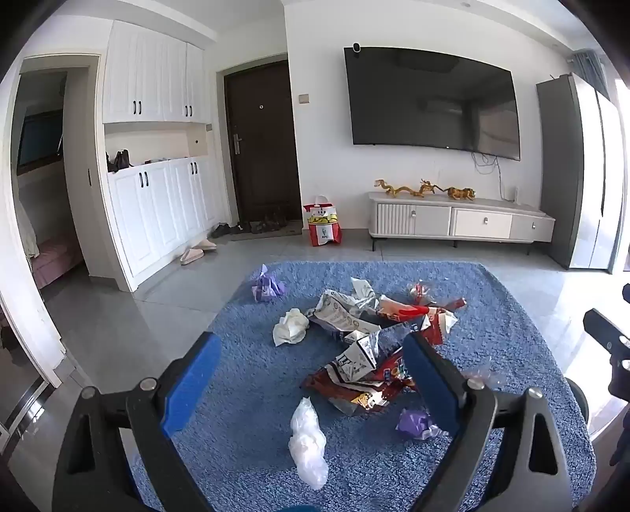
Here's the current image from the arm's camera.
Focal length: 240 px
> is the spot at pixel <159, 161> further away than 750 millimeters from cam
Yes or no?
Yes.
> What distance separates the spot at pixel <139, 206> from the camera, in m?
1.551 meters.
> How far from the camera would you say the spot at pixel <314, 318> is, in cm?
39.3 centimeters.
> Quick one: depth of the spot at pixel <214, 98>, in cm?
211.6 centimeters.
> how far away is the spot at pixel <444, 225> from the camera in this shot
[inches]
63.4 inches.
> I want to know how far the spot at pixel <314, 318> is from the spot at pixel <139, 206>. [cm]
190.0 centimeters.
